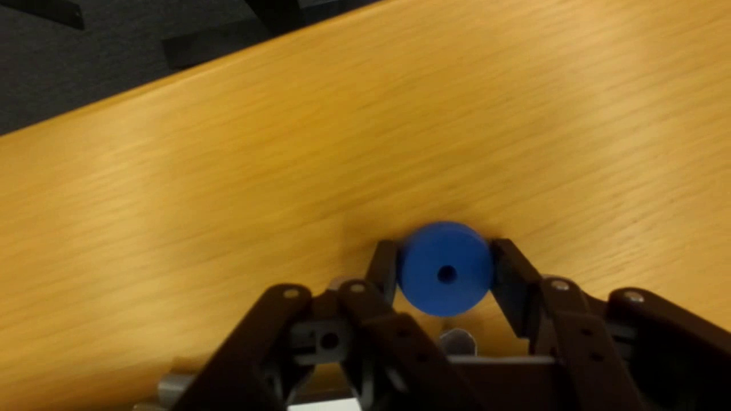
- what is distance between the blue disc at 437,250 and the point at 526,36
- 85 mm
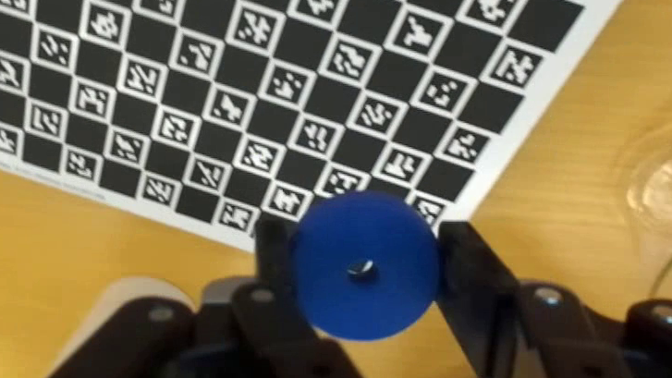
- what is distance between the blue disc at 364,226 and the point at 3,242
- 274 mm
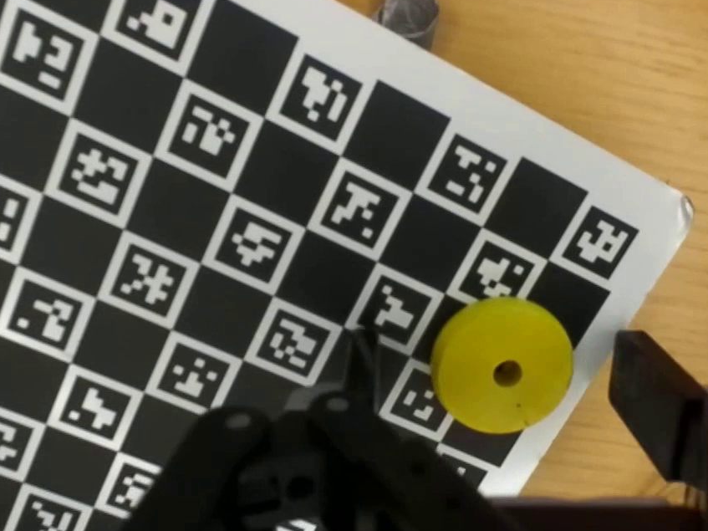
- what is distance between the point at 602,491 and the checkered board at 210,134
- 164 mm
